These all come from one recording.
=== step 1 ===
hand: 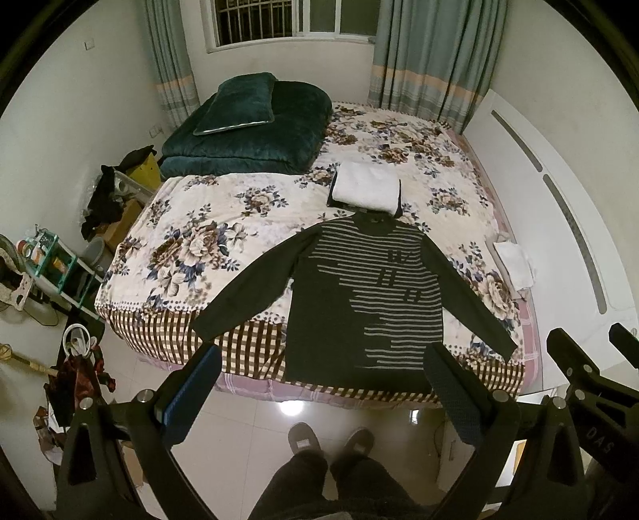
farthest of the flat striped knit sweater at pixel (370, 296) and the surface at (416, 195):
The surface at (416, 195)
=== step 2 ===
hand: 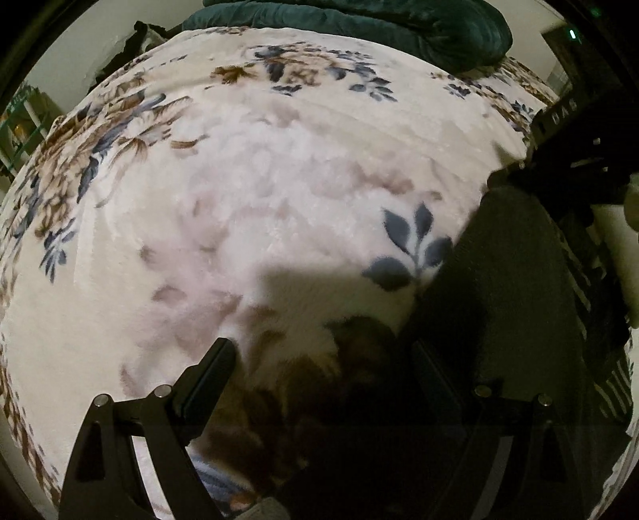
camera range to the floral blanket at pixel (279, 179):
6 inches
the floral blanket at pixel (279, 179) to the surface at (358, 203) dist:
2 inches
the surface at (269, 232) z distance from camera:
5 inches
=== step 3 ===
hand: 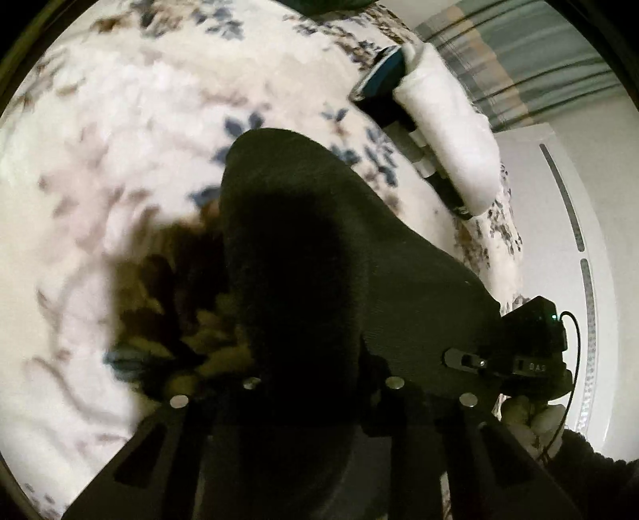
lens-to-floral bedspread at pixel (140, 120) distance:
4 inches
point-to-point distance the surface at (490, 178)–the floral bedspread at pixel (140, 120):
15 inches
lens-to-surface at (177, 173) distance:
5 inches
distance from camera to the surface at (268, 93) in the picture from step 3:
7 inches
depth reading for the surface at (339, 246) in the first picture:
29 inches
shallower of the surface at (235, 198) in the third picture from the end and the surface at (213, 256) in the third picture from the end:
The surface at (213, 256) in the third picture from the end
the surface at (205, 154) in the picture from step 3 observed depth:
6 inches
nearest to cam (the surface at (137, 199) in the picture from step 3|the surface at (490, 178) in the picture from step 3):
The surface at (137, 199) in the picture from step 3
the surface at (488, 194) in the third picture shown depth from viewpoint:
11 inches
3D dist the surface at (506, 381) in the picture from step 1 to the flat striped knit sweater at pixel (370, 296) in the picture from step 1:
20 inches
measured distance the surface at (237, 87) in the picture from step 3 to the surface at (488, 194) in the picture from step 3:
13 inches
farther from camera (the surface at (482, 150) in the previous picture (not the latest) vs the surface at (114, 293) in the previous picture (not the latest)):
The surface at (482, 150) in the previous picture (not the latest)
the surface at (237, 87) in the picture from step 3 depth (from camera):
7 inches
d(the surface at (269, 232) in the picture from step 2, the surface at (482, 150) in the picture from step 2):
9 inches
